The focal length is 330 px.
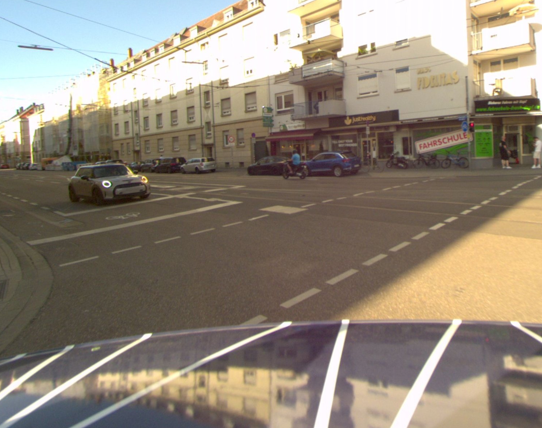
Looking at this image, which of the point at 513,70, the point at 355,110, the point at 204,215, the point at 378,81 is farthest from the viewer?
the point at 355,110

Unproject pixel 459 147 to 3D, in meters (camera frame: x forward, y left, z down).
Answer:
(17.97, -11.51, -3.87)

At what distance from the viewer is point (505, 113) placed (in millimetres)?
15418

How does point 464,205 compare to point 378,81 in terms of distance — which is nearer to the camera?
point 464,205

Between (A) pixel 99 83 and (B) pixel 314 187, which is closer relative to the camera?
(B) pixel 314 187

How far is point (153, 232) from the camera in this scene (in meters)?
8.62

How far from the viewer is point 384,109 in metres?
20.0

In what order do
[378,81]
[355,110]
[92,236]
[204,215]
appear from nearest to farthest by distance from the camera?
[92,236]
[204,215]
[378,81]
[355,110]

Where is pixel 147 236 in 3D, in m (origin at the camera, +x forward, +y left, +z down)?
(8.30, 2.60, 0.42)

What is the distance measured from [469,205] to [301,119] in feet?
59.5

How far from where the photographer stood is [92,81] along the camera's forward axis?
5919cm

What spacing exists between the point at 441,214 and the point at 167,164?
108 ft

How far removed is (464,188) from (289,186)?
7.67 m

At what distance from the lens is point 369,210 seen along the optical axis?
8184 millimetres

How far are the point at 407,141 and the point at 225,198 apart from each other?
14.2 meters

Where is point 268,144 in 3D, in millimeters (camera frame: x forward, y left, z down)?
(29736, 140, -6201)

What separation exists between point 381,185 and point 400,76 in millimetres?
9872

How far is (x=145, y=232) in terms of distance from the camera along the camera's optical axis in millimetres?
8757

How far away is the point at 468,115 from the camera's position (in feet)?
52.3

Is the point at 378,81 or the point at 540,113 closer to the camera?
the point at 540,113

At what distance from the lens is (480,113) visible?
629 inches

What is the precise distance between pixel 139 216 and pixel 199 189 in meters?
6.00

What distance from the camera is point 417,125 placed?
19967 millimetres
